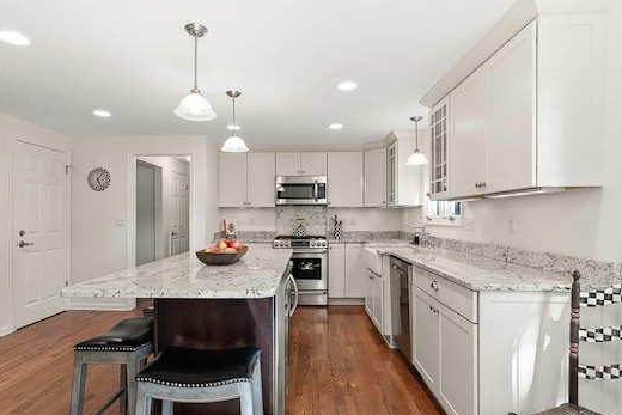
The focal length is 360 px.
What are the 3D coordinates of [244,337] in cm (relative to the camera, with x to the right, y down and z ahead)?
(-34, 66, 181)

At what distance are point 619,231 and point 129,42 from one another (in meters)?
2.80

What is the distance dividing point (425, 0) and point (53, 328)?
4573mm

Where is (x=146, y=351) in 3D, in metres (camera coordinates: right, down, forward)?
(-0.80, 0.70, 1.72)

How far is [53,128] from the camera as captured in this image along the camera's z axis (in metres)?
4.18

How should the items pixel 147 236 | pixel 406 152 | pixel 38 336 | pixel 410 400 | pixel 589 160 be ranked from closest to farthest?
pixel 589 160
pixel 410 400
pixel 38 336
pixel 406 152
pixel 147 236

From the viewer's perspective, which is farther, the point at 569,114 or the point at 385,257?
the point at 385,257

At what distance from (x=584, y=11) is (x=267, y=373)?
238 centimetres

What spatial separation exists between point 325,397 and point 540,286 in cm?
153

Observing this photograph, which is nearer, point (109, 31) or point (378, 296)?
point (109, 31)

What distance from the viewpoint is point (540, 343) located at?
178 centimetres

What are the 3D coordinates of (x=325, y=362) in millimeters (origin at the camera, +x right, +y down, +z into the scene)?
(119, 1308, 3055)

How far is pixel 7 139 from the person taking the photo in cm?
362

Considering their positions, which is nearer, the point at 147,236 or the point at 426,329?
the point at 426,329

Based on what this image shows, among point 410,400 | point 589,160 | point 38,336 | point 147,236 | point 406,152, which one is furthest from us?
point 147,236

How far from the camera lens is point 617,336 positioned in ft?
5.23

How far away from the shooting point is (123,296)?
141 centimetres

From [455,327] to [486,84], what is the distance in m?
1.44

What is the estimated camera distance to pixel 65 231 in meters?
4.49

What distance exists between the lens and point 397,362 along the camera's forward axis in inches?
122

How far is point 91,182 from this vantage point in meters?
4.62

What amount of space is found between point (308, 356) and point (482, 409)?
1.67m

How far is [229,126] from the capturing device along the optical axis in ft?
13.5
